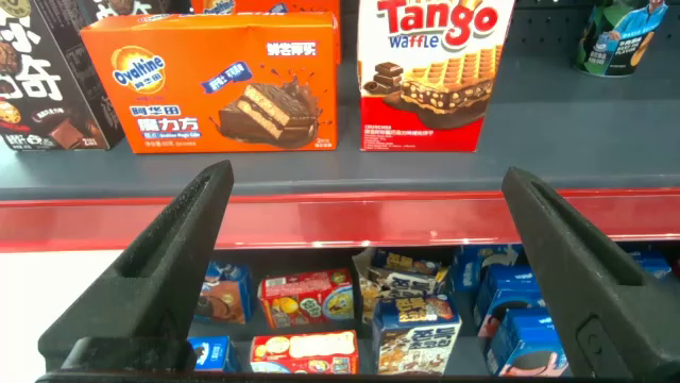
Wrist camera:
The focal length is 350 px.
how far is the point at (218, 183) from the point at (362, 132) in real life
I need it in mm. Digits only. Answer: 175
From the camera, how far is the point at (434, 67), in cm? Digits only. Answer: 23.9
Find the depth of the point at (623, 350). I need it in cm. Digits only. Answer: 6.9
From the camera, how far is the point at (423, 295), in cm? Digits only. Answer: 47.6
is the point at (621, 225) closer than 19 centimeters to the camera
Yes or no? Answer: No
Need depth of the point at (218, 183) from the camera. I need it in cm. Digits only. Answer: 11.5
